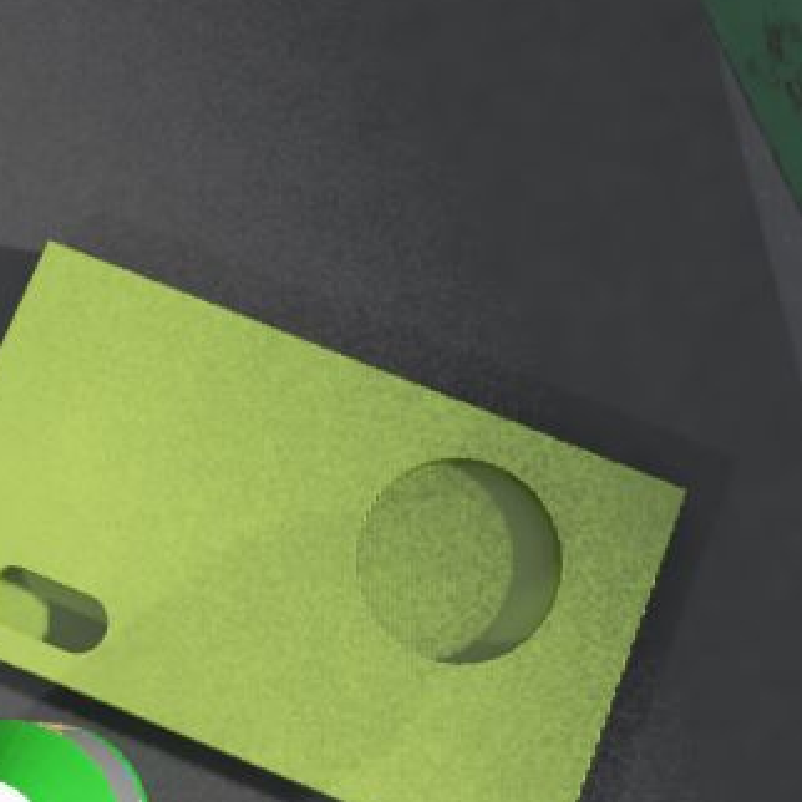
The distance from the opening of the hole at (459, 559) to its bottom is 8mm.
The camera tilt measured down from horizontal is 78°.
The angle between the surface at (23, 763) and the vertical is 32°.
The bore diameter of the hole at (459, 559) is 52mm.
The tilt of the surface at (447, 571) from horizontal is 0°.
